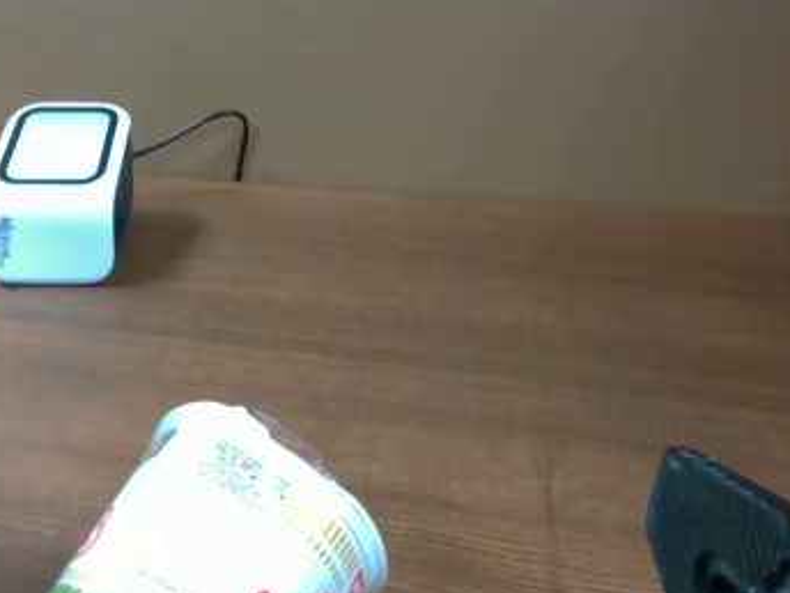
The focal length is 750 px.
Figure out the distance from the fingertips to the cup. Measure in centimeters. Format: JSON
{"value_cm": 13.8}
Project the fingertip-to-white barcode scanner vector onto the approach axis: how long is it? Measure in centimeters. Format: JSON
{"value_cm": 36.8}
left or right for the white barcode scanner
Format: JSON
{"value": "left"}
